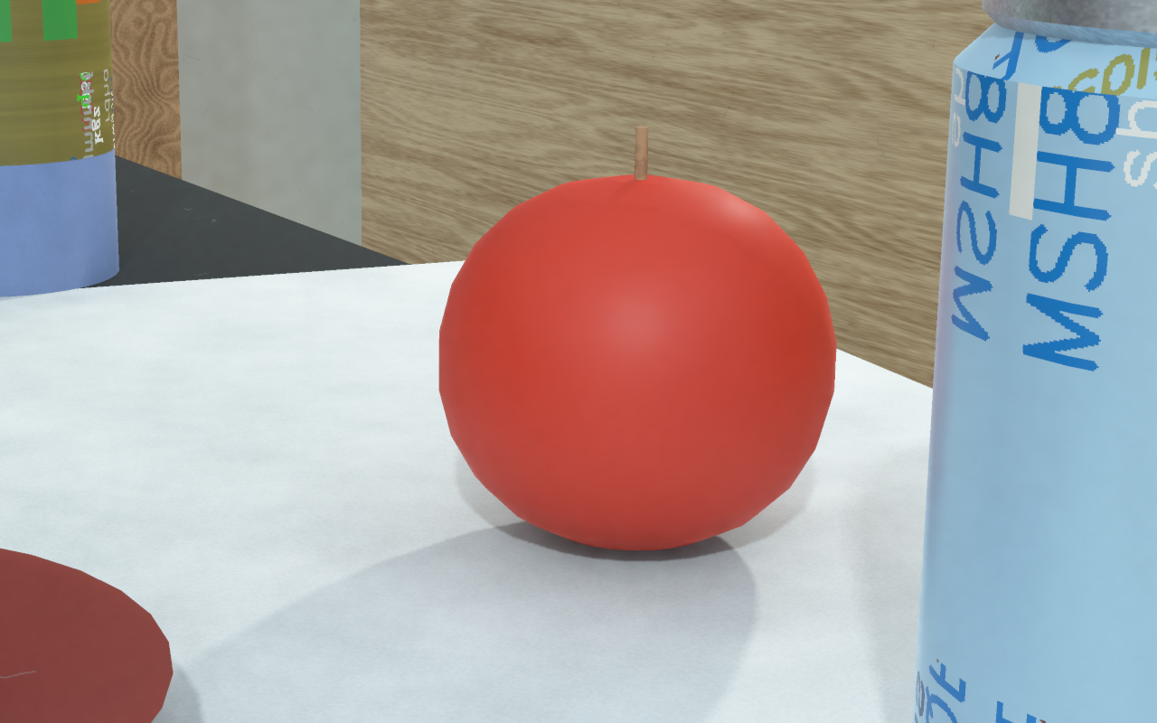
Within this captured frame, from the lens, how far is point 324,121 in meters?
3.305

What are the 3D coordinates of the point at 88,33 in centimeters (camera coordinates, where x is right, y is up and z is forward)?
(-14.9, 10.0, 62.7)

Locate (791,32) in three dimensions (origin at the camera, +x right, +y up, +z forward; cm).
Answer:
(10.8, 16.7, 104.3)

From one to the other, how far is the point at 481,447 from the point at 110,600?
0.288 ft

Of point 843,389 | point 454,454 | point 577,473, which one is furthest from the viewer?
point 843,389

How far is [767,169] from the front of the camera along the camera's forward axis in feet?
3.517

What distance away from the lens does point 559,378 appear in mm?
374

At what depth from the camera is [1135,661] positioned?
244 mm

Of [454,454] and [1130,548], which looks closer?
[1130,548]

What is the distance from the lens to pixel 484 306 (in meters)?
0.386

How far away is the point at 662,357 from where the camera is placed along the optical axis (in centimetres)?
37.1

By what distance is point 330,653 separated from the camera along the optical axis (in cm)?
35.5

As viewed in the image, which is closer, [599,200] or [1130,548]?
[1130,548]

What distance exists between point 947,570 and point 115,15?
1792 millimetres

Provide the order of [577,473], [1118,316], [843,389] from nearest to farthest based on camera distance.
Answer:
[1118,316], [577,473], [843,389]

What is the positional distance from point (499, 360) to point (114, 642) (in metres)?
0.097

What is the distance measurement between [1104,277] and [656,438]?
0.146 meters

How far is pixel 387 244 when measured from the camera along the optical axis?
4.748 ft

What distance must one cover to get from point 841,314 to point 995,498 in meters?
0.785

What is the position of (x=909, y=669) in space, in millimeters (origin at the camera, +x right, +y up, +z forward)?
(57, -53, 353)

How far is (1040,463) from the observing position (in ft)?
0.813

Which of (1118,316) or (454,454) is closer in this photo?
(1118,316)

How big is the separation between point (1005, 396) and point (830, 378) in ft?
0.479
